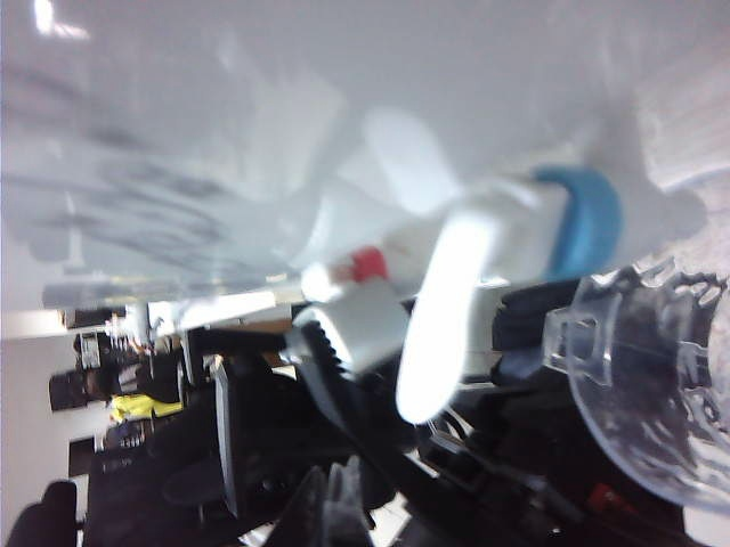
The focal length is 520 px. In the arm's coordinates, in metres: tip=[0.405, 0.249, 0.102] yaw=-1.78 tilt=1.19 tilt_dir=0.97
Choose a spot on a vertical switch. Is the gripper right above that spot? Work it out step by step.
Vertical switch: at (440, 319)
Spot straight below the gripper: (469, 442)
Offset right in the image ≈ -0.009 m
Offset up in the image ≈ 0.024 m
Image right, in the arm's axes = (cos(yaw), sin(yaw)) = (cos(-1.78), sin(-1.78)) = (-0.208, -0.978)
Image up, in the arm's axes = (-sin(yaw), cos(yaw)) = (0.978, -0.208)
Move = offset right × image right + offset up × image up = -0.009 × (-0.208, -0.978) + 0.024 × (0.978, -0.208) = (0.025, 0.004) m
Target = tip + move = (0.405, 0.249) + (0.025, 0.004) = (0.430, 0.253) m
Length of the move = √(0.025² + 0.004²) = 0.025 m
Lined up (within 0.02 m)? 0.025 ≥ 0.02, so no
